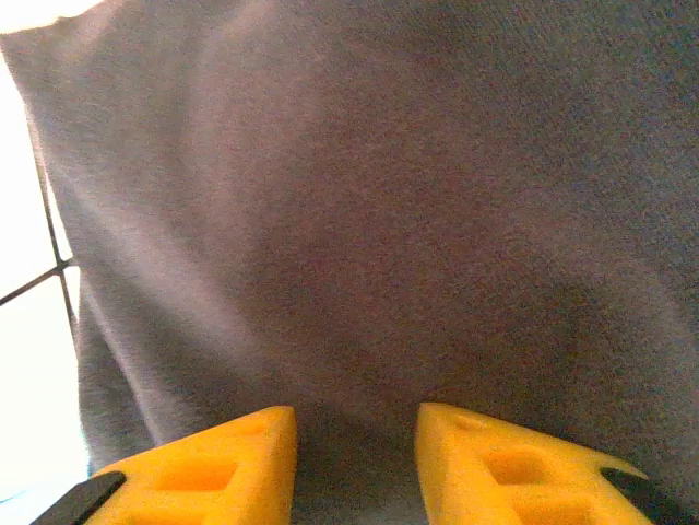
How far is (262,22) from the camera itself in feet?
0.340

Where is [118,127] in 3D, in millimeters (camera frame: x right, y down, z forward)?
(-63, -38, 116)

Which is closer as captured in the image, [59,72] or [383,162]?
[383,162]

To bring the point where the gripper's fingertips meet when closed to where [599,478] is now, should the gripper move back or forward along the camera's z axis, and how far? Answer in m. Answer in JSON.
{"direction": "back", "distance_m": 0.033}

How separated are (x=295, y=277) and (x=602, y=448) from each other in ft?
0.224

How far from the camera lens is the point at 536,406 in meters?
0.083

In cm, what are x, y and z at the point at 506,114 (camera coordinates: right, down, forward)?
(3.1, -3.0, 8.6)

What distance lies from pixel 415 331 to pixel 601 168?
47mm

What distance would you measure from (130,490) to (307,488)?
4.2 cm

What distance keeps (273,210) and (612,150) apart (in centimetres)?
6.9

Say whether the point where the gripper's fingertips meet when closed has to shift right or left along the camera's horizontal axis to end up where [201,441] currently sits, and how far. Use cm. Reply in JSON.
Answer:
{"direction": "left", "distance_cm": 2.8}

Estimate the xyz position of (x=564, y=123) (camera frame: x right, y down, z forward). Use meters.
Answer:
(0.041, -0.028, 0.082)

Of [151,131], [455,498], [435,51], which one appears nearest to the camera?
[455,498]

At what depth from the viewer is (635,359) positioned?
2.96 inches

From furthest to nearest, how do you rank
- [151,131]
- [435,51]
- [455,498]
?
[151,131] → [435,51] → [455,498]

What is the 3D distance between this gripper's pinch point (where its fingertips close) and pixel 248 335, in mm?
32

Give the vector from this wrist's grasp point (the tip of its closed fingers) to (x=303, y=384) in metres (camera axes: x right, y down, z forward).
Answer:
(-0.012, -0.009, 0.002)

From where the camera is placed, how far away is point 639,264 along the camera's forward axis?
0.076m

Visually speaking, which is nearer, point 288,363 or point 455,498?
point 455,498

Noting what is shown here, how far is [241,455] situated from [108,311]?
0.065 m

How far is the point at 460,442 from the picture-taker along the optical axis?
71 millimetres

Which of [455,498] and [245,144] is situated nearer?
[455,498]

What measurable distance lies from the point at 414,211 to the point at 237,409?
0.201 ft

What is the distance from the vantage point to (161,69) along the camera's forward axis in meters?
0.117

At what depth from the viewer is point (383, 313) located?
9.1 cm

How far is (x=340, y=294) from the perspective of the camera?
94mm

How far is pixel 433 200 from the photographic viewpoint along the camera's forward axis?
0.090 m
